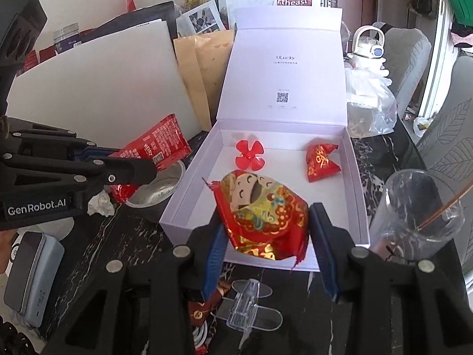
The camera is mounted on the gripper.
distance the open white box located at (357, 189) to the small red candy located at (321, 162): 9 cm.
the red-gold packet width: 4 cm.
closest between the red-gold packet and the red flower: The red-gold packet.
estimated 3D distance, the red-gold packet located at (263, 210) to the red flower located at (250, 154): 26 cm.
